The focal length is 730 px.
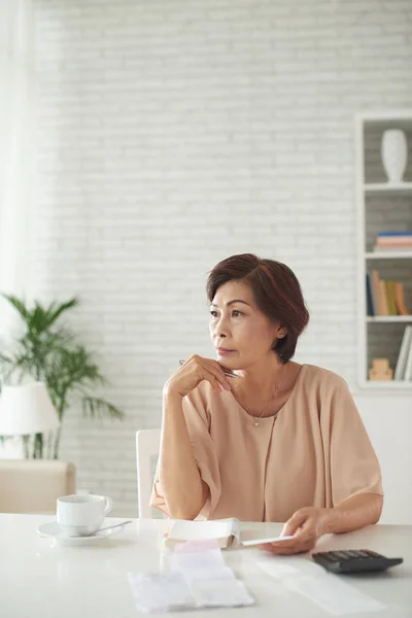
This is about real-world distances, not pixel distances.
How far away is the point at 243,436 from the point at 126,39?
9.95 feet

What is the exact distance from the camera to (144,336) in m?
4.10

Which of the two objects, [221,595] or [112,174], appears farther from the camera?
[112,174]

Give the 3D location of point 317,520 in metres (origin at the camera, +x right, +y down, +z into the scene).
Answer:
(0.21, 0.40, 1.37)

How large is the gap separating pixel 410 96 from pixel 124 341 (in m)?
2.07

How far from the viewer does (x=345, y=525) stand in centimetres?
148

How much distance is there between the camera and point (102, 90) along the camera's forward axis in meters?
4.15

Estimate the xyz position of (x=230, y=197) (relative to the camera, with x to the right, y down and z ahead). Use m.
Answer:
(0.14, -0.62, 4.05)

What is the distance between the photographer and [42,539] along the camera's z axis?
4.70 ft

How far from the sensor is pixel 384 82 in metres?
3.95

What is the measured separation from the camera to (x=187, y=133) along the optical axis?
4.08 metres

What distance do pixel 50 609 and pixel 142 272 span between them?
313cm

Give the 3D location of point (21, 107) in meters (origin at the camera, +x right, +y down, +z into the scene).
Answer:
(-1.02, -1.11, 3.99)

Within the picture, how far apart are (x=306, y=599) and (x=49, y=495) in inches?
74.6

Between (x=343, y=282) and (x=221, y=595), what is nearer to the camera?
(x=221, y=595)

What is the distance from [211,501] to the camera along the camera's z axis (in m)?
1.69

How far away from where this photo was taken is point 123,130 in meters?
4.12

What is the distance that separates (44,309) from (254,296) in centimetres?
254

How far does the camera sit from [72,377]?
12.6ft

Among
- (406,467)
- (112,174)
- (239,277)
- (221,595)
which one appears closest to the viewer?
(221,595)

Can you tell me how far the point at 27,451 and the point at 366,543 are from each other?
2.66 meters

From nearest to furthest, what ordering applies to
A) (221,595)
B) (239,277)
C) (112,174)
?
1. (221,595)
2. (239,277)
3. (112,174)
